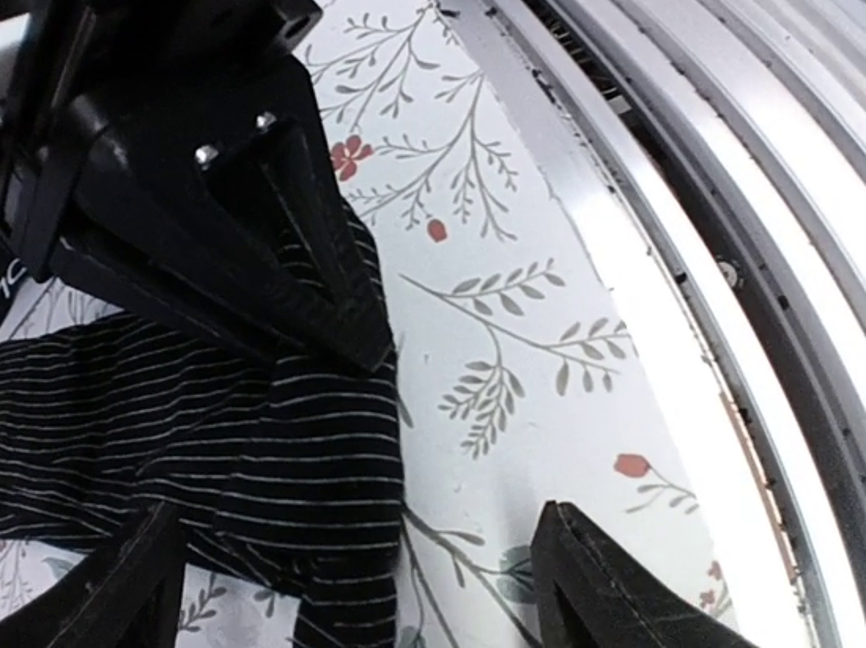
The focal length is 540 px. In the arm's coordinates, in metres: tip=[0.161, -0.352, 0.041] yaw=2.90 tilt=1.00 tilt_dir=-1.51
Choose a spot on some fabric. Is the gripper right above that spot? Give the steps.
Fabric: pixel (98, 420)
Spot straight below the gripper: (423, 531)
Gap right in the picture ≈ -0.118 m
Gap up in the picture ≈ 0.034 m
Picture right, in the arm's axes = (cos(yaw), sin(yaw)) = (cos(2.90), sin(2.90)) = (-0.971, 0.239)
Picture up, in the arm's axes = (-sin(yaw), cos(yaw)) = (-0.239, -0.971)
Move = gap right × picture right + gap up × picture up = -0.118 × (-0.971, 0.239) + 0.034 × (-0.239, -0.971) = (0.106, -0.061) m
New position = tip + move = (0.161, -0.352) + (0.106, -0.061) = (0.267, -0.413) m
Length of the move = √(0.106² + (-0.061)²) = 0.122 m
Lined up (within 0.02 m)? 0.122 ≥ 0.02, so no
